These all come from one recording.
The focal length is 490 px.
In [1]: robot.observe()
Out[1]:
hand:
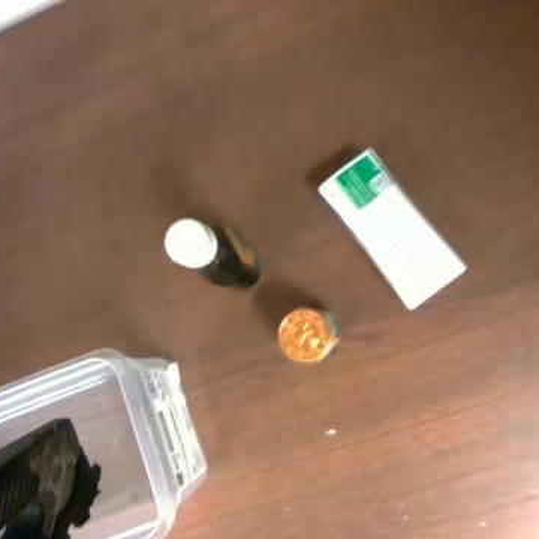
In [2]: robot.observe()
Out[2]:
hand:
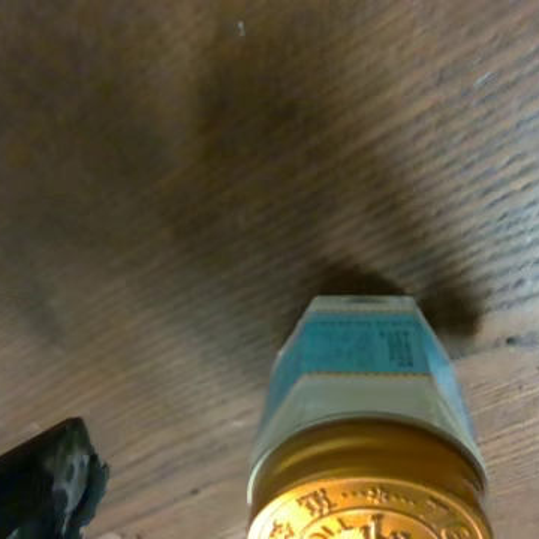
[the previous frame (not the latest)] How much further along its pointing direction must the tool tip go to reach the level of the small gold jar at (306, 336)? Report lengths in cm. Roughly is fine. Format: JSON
{"result_cm": 24}
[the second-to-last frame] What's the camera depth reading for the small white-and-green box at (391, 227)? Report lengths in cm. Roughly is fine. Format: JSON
{"result_cm": 39}
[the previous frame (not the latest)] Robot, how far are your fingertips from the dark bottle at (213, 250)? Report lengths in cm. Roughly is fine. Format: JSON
{"result_cm": 24}
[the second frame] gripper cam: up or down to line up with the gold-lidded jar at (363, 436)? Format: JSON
{"result": "up"}
